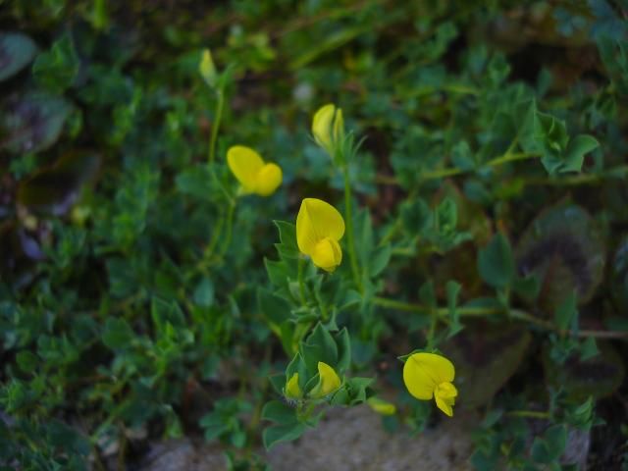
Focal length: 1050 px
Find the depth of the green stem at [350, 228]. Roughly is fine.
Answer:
Roughly 8 inches from the viewpoint.
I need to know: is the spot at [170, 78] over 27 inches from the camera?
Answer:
No.
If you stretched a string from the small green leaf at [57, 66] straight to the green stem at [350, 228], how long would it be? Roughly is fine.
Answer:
Somewhere around 4 inches.
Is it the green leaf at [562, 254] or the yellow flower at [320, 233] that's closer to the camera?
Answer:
The yellow flower is closest.
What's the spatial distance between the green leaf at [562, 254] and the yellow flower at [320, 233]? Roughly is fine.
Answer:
Best guess: 3 inches.
